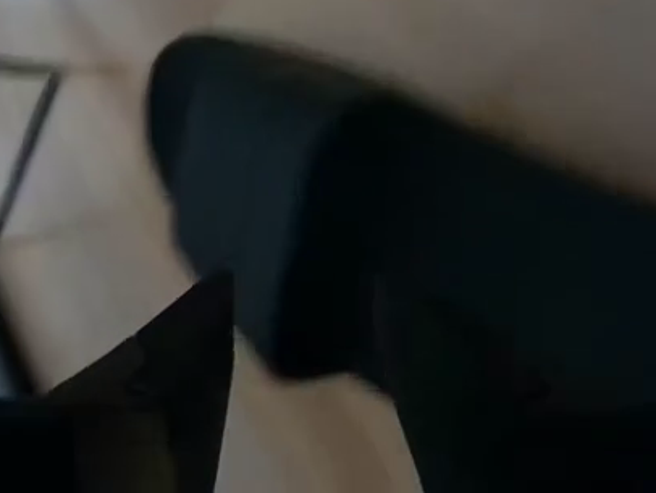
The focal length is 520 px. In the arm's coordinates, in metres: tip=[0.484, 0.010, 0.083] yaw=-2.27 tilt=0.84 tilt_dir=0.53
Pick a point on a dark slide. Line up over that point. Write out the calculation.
Dark slide: at (417, 267)
Going straight down, the gripper lands at: (448, 258)
Error right in the picture ≈ -0.010 m
Error up in the picture ≈ -0.003 m
Picture right, in the arm's axes = (cos(yaw), sin(yaw)) = (cos(-2.27), sin(-2.27)) = (-0.644, -0.765)
Picture up, in the arm's axes = (-sin(yaw), cos(yaw)) = (0.765, -0.644)
Move = error right * picture right + error up * picture up = -0.010 * (-0.644, -0.765) + (-0.003) * (0.765, -0.644) = (0.004, 0.010) m
Target = tip + move = (0.484, 0.010) + (0.004, 0.010) = (0.488, 0.020) m
Distance to move = sqrt(0.004^2 + 0.010^2) = 0.011 m
Lined up to begin with (within 0.02 m)? 0.011 < 0.02, so yes
